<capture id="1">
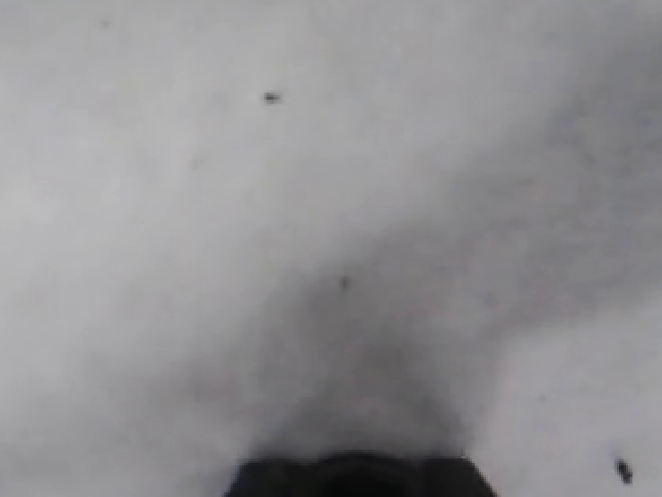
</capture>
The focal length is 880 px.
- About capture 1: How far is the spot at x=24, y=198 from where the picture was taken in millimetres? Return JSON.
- {"answer_mm": 100}
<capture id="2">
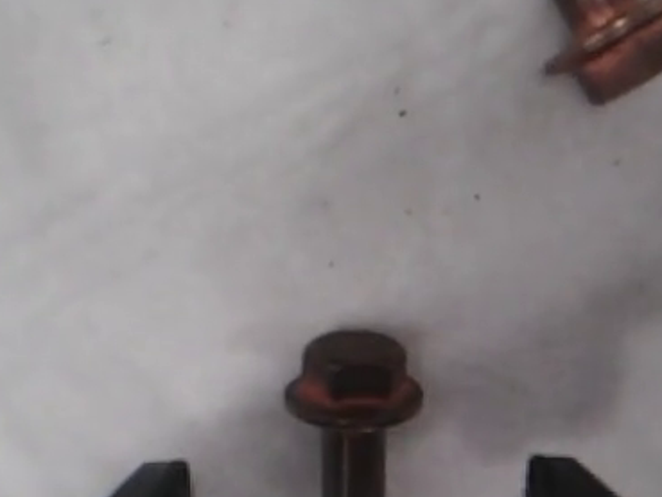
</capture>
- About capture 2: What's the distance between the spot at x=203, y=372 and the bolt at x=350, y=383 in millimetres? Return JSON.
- {"answer_mm": 27}
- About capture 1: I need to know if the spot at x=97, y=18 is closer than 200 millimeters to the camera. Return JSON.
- {"answer": true}
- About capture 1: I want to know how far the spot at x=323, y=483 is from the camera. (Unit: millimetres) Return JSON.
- {"answer_mm": 107}
